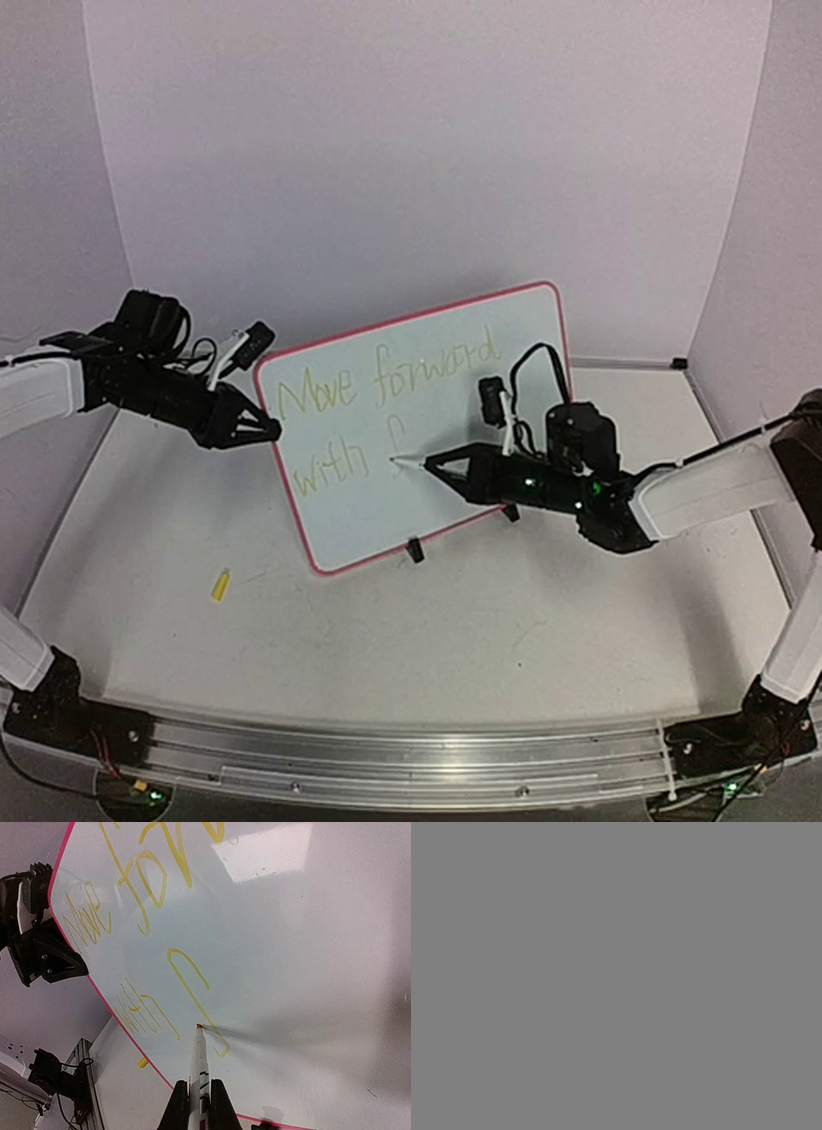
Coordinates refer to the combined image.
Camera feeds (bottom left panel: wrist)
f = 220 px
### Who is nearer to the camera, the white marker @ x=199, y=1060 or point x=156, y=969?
the white marker @ x=199, y=1060

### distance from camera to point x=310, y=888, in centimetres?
6.5 cm

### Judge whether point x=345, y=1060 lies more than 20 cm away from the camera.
no

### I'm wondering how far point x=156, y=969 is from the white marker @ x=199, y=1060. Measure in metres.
0.064 m

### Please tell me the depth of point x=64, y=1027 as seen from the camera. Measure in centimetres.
59.1 cm

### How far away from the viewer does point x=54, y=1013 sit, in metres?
0.567 m

